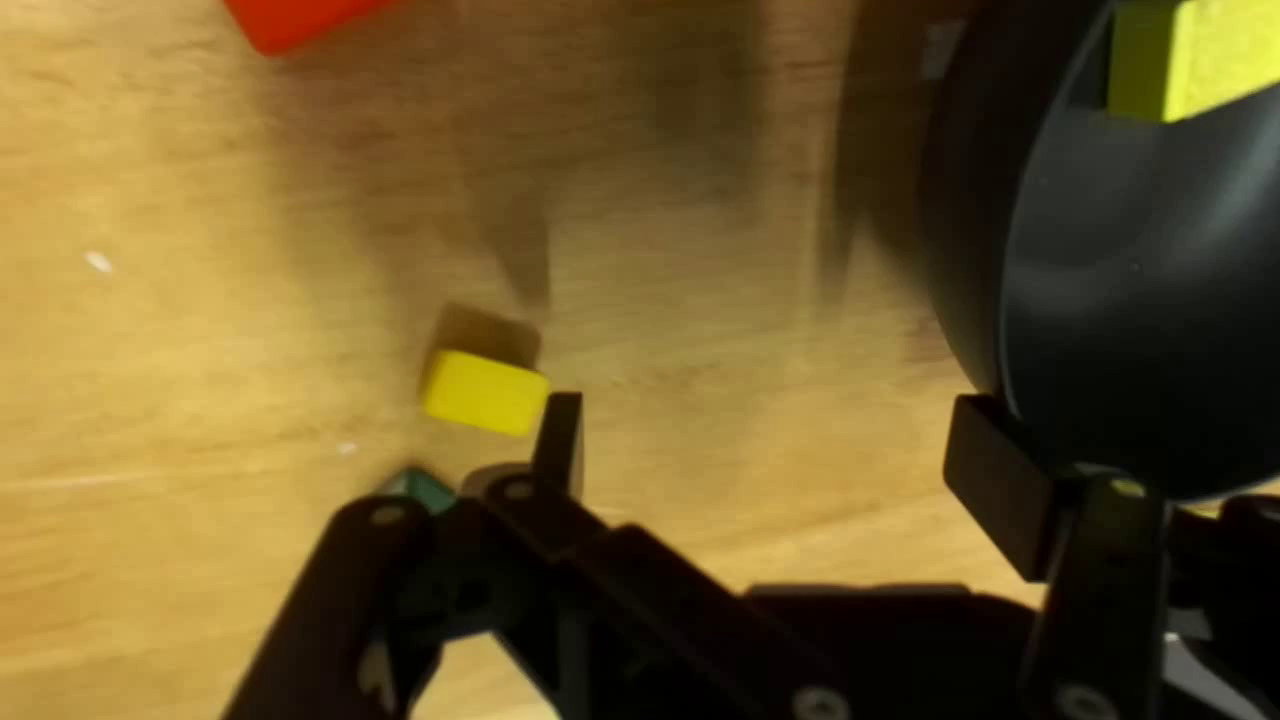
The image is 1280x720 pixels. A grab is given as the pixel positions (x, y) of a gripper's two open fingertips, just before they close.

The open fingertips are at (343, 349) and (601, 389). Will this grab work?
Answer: Yes

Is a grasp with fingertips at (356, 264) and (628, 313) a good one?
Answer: No

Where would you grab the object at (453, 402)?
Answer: [[458, 426], [503, 303]]

